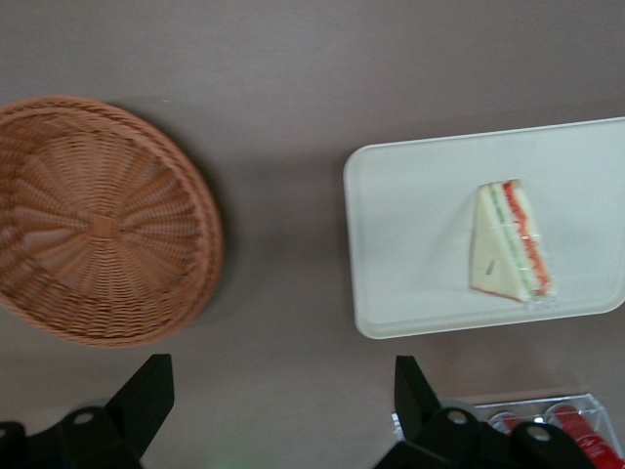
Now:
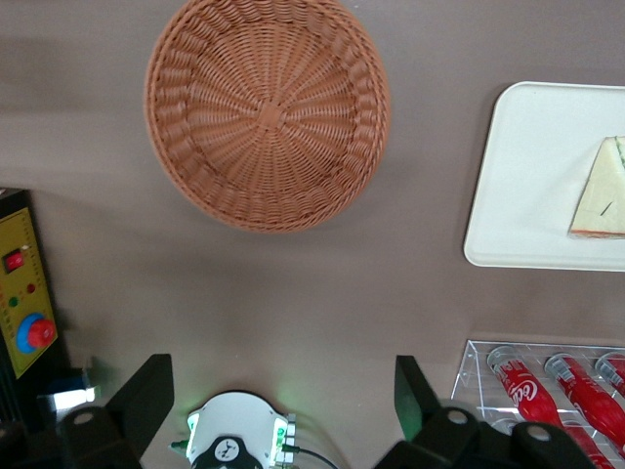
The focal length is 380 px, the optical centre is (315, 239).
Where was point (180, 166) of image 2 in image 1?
[17, 295]
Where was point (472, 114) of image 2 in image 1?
[324, 186]
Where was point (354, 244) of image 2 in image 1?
[238, 335]
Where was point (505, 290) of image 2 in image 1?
[419, 357]
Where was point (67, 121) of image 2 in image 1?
out of view
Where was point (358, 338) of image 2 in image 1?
[274, 426]
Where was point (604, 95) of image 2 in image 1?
[463, 144]
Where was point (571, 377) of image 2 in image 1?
hidden
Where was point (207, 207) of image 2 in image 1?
[55, 332]
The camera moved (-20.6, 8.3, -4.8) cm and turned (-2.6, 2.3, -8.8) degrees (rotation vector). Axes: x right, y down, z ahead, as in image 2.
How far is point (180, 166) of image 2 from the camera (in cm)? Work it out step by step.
In image 1: (17, 295)
Lens distortion: small
With the camera's turn undone = (17, 295) rotated by (2.6, -2.3, 8.8) degrees = (-11, 230)
Parallax in x = -11 − 180 = -191 px
Pixels from centre = -11 − 315 = -326 px
Depth = (focal length × move right − pixels from centre × move ahead) / parallax = (380 × (-20.6) − (-326) × (-4.8)) / (-191) = (-7828 − 1564.8) / (-191) = -9392.8 / (-191) = 49.2 cm
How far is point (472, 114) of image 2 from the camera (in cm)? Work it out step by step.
In image 1: (324, 186)
Lens distortion: small
With the camera's turn undone = (324, 186) rotated by (2.6, -2.3, 8.8) degrees = (318, 169)
Parallax in x = 318 − 472 = -154 px
Pixels from centre = 318 − 315 = 3 px
Depth = (focal length × move right − pixels from centre × move ahead) / parallax = (380 × (-20.6) − 3 × (-4.8)) / (-154) = (-7828 − (-14.4)) / (-154) = -7813.6 / (-154) = 50.7 cm
